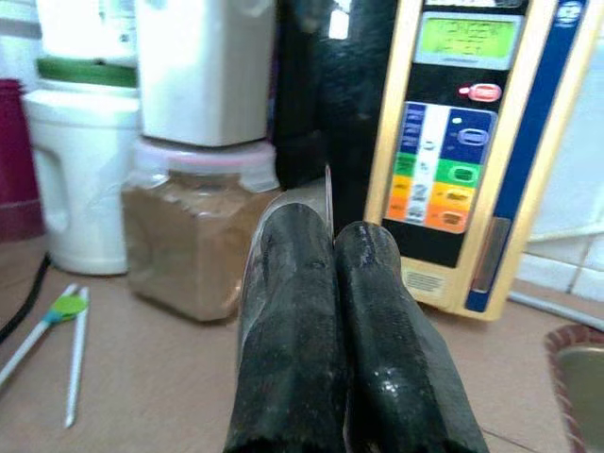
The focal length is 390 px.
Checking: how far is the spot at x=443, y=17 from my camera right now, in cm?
roughly 27.5 cm
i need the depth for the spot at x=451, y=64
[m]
roughly 0.281 m
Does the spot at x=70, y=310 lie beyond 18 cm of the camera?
yep
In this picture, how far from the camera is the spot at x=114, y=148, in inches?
roughly 12.1 in
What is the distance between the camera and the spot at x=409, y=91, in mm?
roughly 295 mm
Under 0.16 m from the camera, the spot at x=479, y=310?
nope
